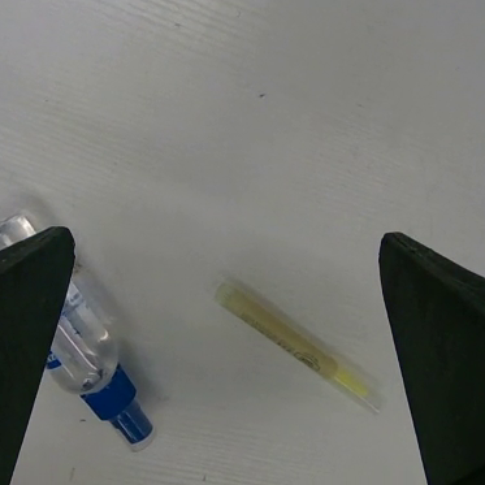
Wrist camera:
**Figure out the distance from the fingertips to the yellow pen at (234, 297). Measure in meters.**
0.13 meters.

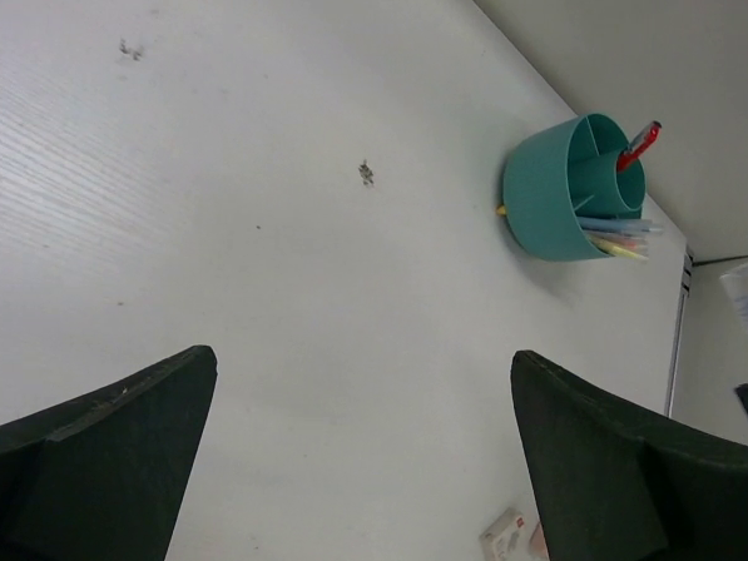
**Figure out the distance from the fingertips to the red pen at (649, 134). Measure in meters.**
0.41 meters.

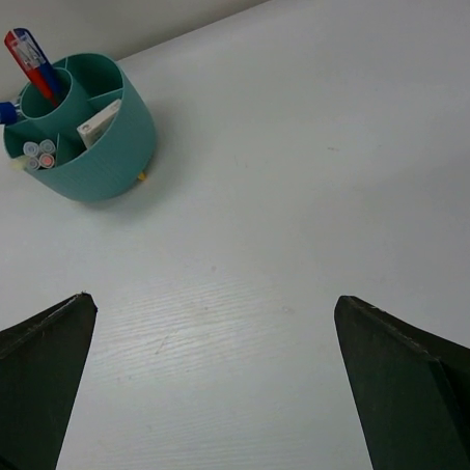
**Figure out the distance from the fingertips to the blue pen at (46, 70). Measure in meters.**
0.36 meters.

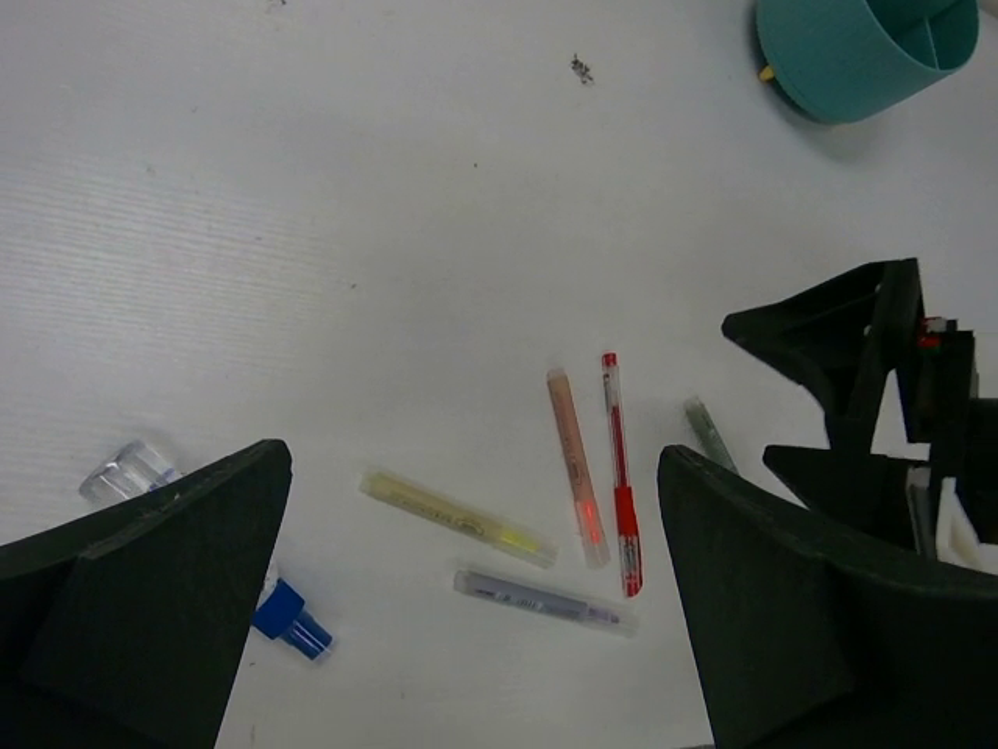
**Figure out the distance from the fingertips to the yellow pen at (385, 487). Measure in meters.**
0.18 meters.

